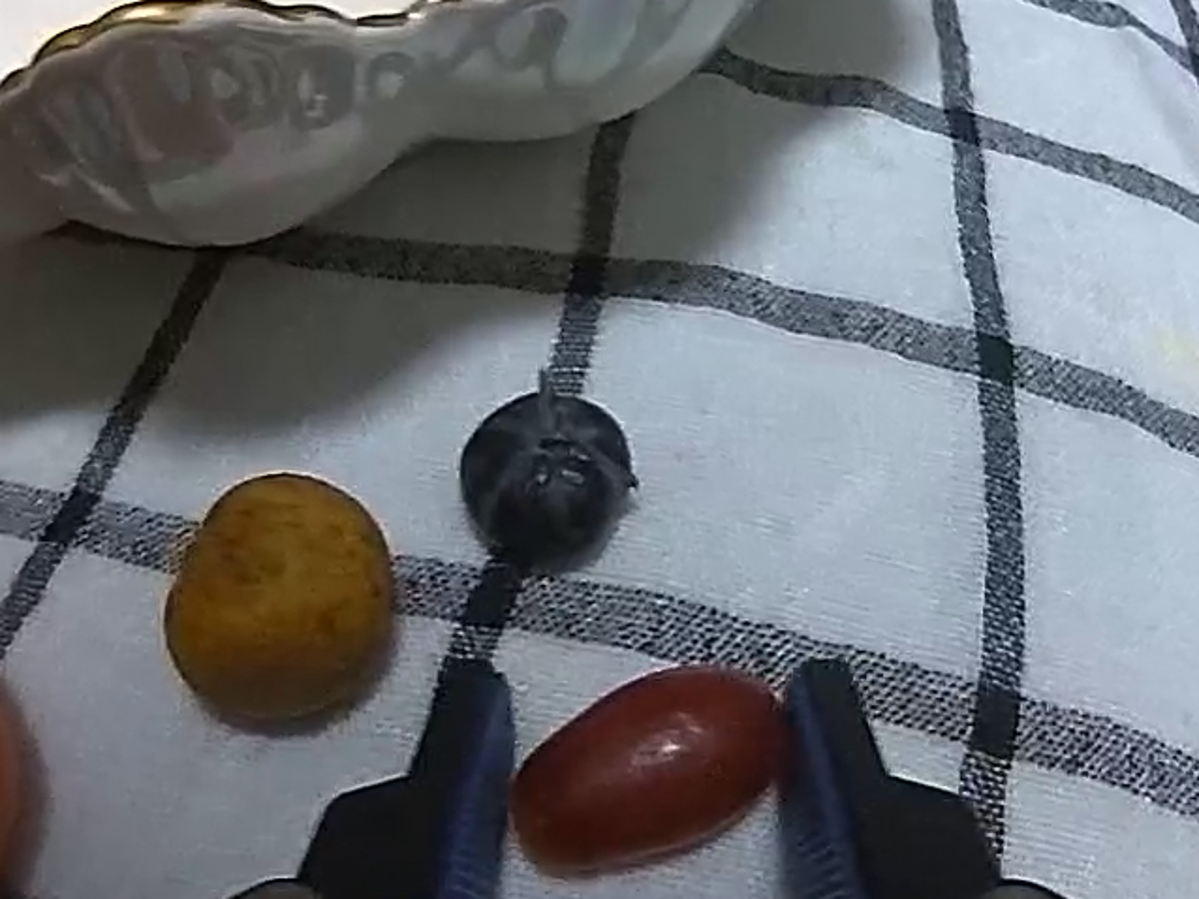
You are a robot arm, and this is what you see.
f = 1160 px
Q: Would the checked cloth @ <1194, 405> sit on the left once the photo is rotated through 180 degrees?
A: yes
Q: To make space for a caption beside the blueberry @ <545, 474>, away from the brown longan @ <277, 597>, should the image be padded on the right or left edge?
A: right
